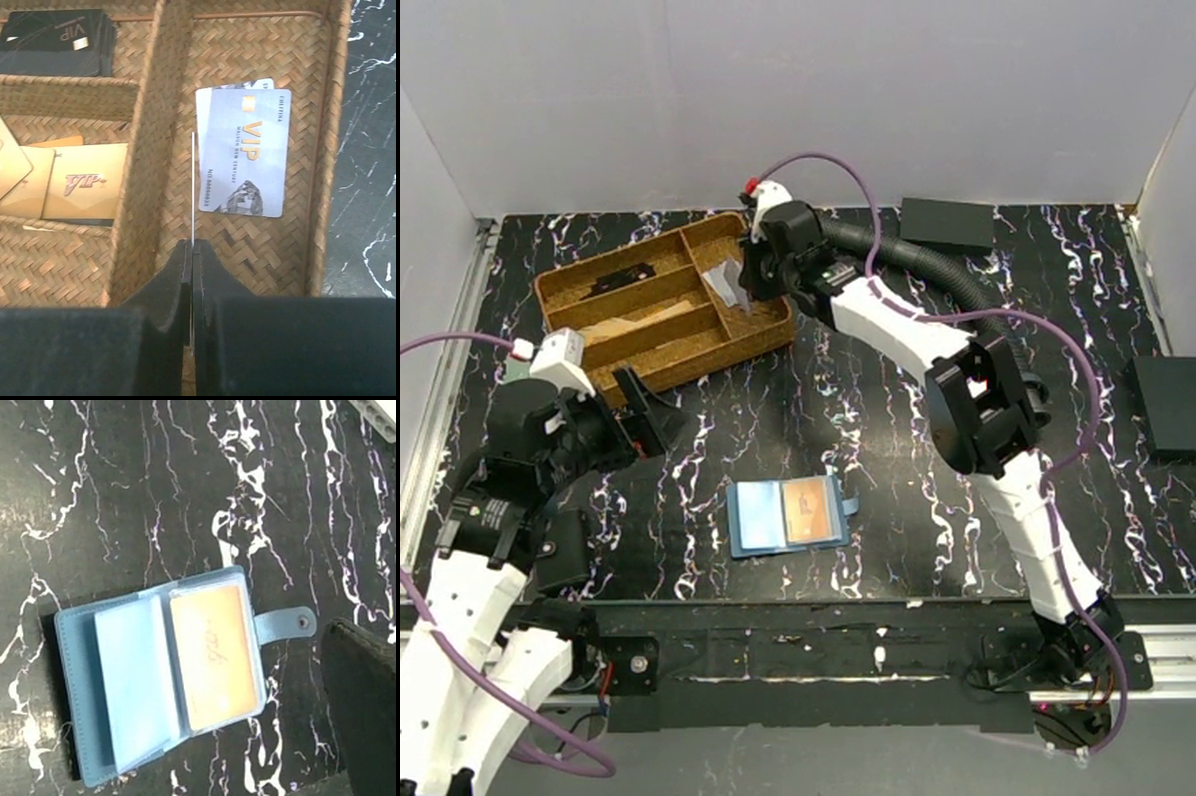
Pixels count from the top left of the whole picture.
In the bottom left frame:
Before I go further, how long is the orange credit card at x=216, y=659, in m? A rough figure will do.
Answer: 0.09 m, roughly.
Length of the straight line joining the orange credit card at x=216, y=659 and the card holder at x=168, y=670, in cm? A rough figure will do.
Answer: The distance is about 4 cm.
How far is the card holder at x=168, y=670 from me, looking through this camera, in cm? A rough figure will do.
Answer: Somewhere near 37 cm.
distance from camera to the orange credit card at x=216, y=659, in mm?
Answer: Looks like 388 mm.
